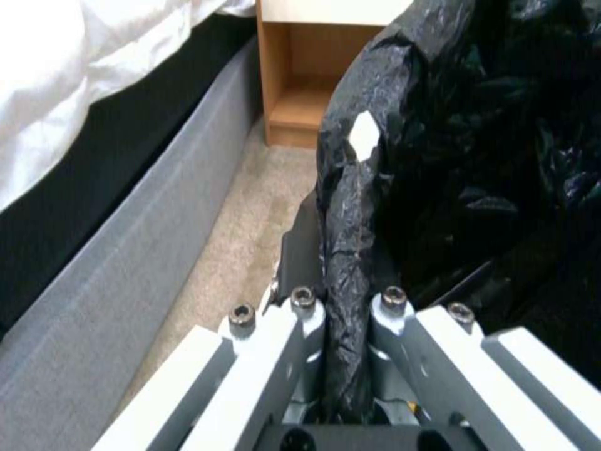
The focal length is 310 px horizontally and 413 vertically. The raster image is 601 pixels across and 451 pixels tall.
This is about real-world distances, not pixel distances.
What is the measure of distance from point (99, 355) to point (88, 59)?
0.980ft

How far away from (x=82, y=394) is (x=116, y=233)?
0.563 ft

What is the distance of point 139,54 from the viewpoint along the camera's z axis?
1.375ft

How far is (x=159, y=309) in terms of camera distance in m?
0.55

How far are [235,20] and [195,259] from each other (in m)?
0.53

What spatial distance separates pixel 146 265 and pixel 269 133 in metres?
0.53

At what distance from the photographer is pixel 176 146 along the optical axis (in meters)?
0.61

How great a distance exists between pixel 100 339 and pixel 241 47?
2.407ft

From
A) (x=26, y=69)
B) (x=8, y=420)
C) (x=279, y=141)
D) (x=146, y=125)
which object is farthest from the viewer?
(x=279, y=141)

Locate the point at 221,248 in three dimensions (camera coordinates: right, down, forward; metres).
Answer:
(-0.182, 0.038, 0.695)

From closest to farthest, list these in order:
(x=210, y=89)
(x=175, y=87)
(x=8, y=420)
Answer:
(x=8, y=420), (x=175, y=87), (x=210, y=89)

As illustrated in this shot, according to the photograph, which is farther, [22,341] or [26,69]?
[22,341]

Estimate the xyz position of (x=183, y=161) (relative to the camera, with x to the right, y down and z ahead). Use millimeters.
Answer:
(-231, -95, 595)

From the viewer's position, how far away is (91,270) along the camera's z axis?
0.42 metres

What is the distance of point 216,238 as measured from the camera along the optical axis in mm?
715

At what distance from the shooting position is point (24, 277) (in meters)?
0.35

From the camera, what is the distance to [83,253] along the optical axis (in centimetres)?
42.5

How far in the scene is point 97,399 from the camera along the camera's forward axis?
434mm

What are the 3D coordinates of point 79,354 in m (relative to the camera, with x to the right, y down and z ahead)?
(-0.296, 0.129, 0.401)

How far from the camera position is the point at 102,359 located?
17.24 inches

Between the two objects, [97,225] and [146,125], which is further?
[146,125]

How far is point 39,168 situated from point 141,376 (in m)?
0.32

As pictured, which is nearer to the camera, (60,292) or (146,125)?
(60,292)
